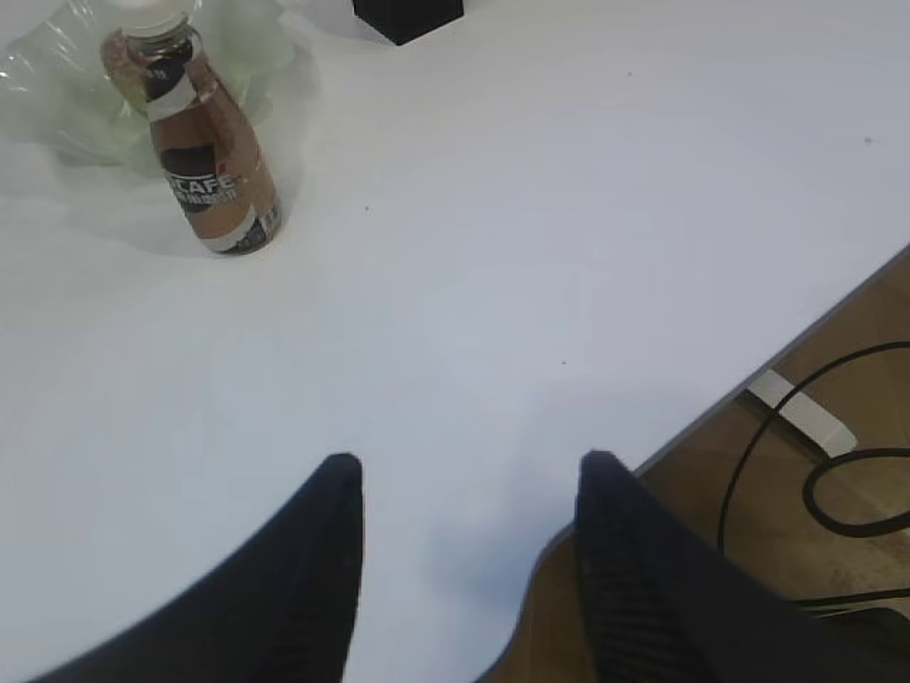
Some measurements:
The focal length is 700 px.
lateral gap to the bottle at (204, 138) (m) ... left 0.144
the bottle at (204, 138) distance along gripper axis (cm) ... 29.7
